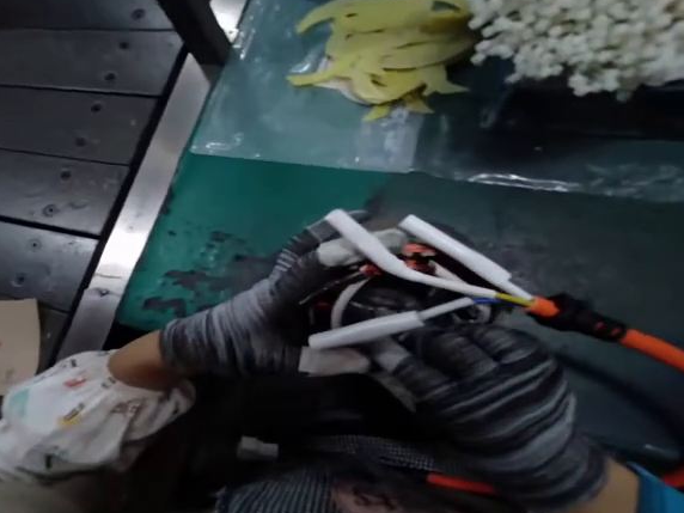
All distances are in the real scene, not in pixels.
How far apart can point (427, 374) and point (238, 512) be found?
151mm

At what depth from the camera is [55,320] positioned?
1.049ft

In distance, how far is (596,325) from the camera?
0.636ft

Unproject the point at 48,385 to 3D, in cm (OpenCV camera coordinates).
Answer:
(-19.5, 11.4, 21.1)

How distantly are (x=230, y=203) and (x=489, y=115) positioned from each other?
0.23 m

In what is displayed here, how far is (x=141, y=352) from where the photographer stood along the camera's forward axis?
0.21 metres

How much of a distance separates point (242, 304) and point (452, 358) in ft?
0.39

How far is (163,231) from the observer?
13.13 inches

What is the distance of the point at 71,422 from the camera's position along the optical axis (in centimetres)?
19.2

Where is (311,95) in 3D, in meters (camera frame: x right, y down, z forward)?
(-0.032, -0.195, 0.366)

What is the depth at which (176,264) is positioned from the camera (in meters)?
0.33

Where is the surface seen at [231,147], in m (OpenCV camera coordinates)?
(-0.105, -0.134, 0.350)

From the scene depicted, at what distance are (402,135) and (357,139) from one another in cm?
3.8

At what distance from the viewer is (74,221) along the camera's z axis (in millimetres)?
346

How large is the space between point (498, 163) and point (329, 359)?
252 millimetres

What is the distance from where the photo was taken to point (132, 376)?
0.21 metres

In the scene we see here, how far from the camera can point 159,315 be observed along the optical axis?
1.032ft

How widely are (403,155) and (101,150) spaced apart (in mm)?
300
